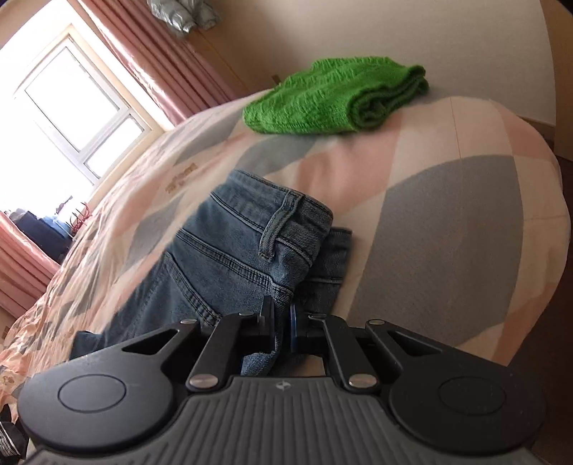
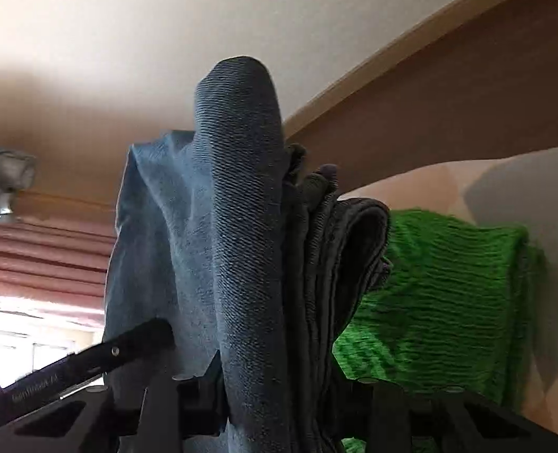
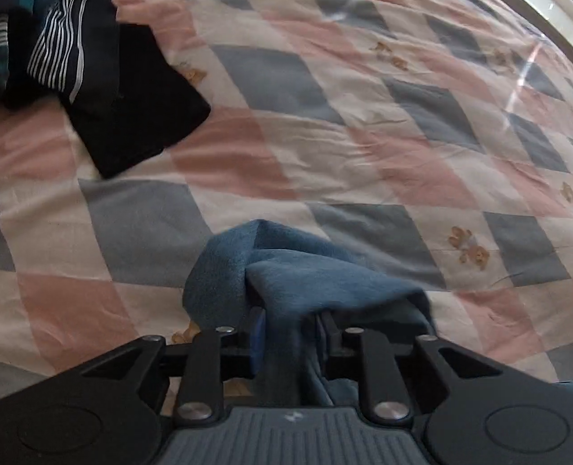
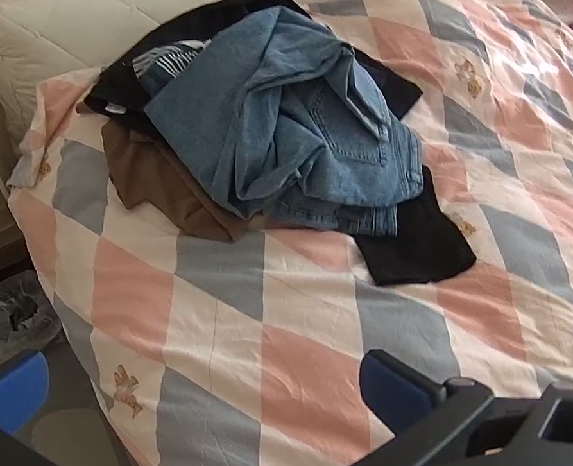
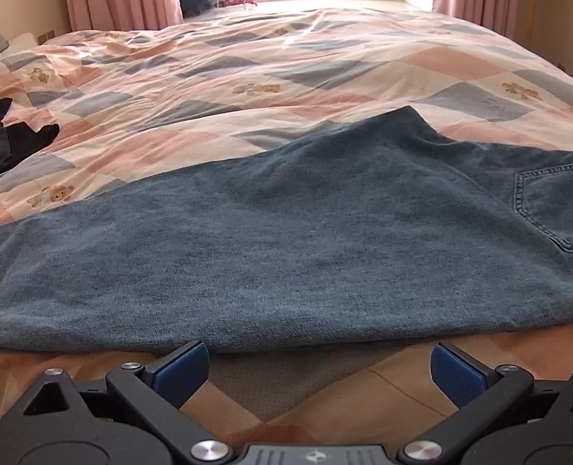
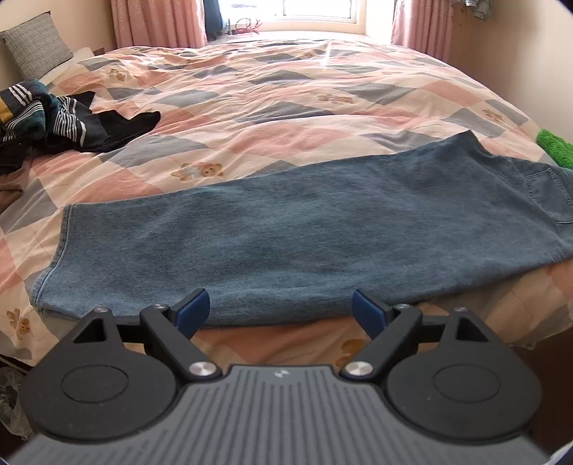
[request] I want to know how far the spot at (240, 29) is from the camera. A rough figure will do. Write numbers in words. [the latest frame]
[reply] One thousand nine hundred five millimetres
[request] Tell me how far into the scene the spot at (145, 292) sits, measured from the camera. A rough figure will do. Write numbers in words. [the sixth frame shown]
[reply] Two hundred forty-one millimetres
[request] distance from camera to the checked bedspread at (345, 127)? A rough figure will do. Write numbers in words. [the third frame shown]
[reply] Four hundred forty-four millimetres
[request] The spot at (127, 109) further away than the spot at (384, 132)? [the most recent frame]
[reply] Yes
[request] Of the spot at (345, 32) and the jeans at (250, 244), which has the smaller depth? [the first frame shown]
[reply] The jeans at (250, 244)
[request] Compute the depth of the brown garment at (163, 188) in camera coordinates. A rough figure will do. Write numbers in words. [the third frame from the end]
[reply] Six hundred ninety-four millimetres
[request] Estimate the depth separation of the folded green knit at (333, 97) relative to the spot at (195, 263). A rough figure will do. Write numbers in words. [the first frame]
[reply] Fifty-three millimetres
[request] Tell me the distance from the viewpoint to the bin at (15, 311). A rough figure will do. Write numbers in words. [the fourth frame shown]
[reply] One thousand two hundred two millimetres
